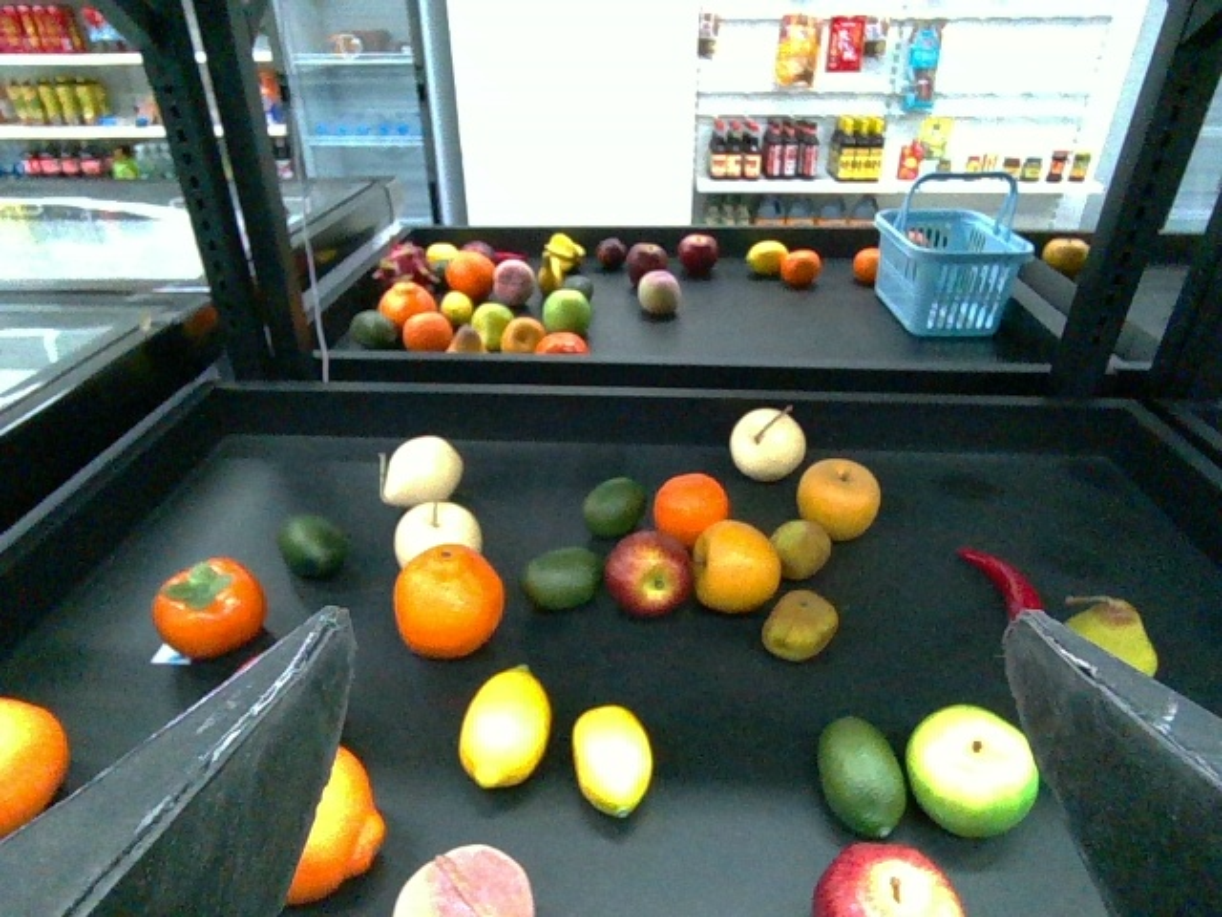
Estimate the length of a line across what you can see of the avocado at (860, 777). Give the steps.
Physical size: about 5.5 cm
Edge pixels: (825, 795), (896, 760)
Size in the image = sqrt((896 - 825)^2 + (795 - 760)^2) = 79 px
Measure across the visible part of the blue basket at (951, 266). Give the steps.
Physical size: about 28.9 cm
Edge pixels: (879, 255), (1033, 255)
Size in the image = 1033 - 879 = 154 px
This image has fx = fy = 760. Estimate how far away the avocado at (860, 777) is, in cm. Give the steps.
Depth = focal length * physical size / size in the image = 760 * 5.5 / 79 = 52.9 cm
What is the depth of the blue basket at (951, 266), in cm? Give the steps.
Depth = focal length * physical size / size in the image = 760 * 28.9 / 154 = 142.6 cm
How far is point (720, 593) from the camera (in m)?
0.682
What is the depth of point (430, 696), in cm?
62.9
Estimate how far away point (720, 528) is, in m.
0.707
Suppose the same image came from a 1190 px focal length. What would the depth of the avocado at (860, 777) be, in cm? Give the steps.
Depth = focal length * physical size / size in the image = 1190 * 5.5 / 79 = 82.8 cm
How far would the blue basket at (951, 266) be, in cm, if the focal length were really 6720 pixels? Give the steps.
Depth = focal length * physical size / size in the image = 6720 * 28.9 / 154 = 1261.1 cm
